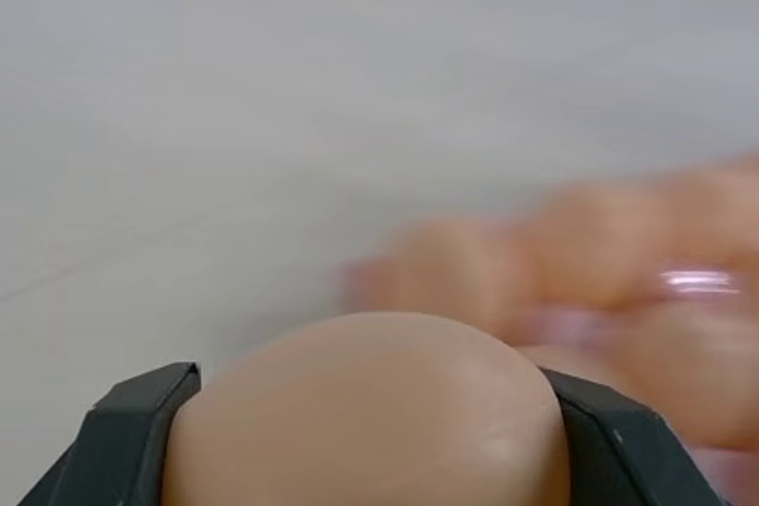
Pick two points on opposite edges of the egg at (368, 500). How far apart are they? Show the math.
True size ≈ 4.4 cm
Opposite edges: (163, 500), (567, 500)
Size in the image = 567 − 163 = 404 px
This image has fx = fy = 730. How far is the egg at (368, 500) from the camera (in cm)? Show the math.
Depth = focal length × true size ÷ size in the image = 730 × 4.4 ÷ 404 = 8.0 cm
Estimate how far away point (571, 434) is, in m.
0.081
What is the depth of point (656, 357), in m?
0.165
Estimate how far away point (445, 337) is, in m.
0.086
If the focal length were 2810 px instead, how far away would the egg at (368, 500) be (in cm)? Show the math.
Depth = focal length × true size ÷ size in the image = 2810 × 4.4 ÷ 404 = 30.6 cm
